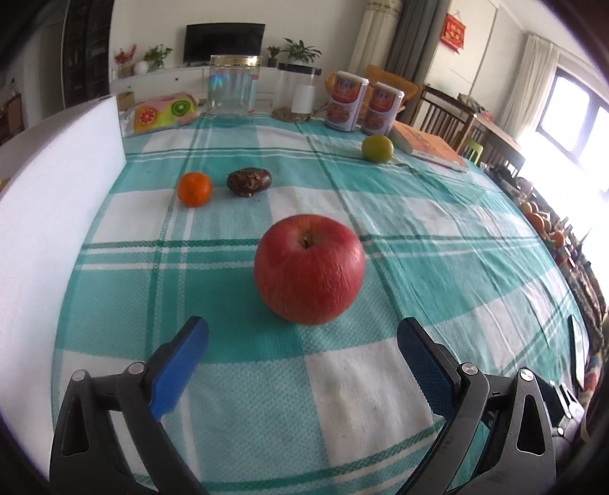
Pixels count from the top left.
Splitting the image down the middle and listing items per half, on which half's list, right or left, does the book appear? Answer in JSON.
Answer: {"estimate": "right"}
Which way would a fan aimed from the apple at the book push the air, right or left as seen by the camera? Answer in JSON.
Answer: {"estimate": "right"}
